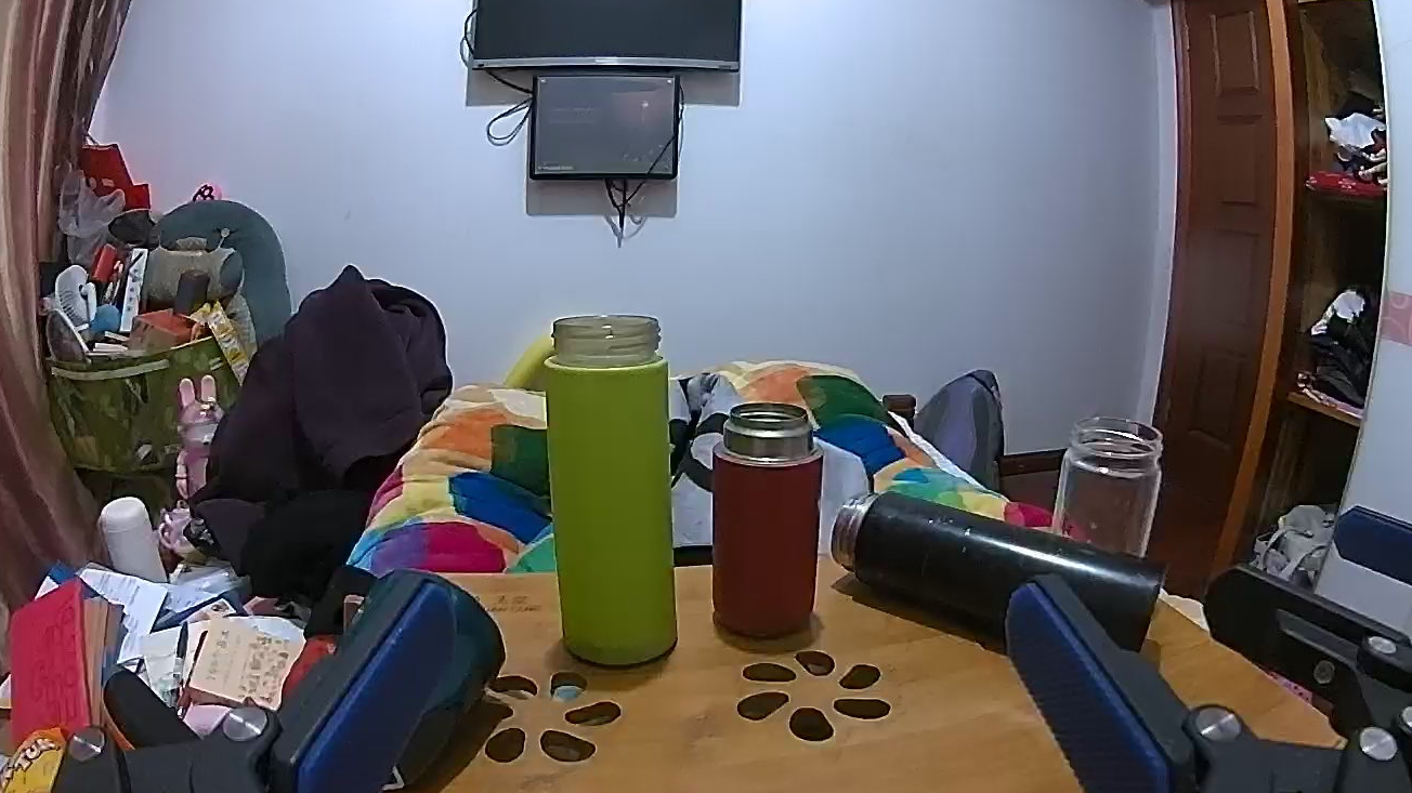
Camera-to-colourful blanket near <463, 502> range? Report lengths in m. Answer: 0.750 metres
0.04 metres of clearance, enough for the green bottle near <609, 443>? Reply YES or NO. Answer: NO
